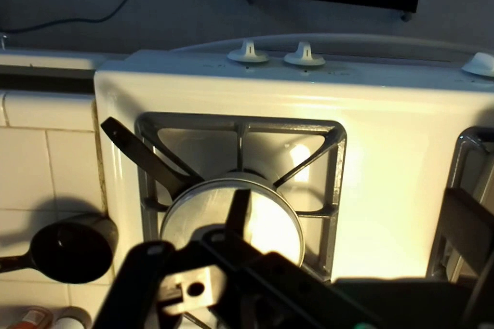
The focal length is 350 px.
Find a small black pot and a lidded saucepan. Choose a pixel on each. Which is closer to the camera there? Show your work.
Small black pot: at (73, 252), depth ≈ 46.8 cm
Lidded saucepan: at (275, 223), depth ≈ 37.4 cm
Comparison: 37.4 < 46.8
Closer: lidded saucepan
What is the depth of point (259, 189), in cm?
37.0
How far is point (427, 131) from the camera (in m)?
0.447
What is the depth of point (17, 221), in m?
0.472
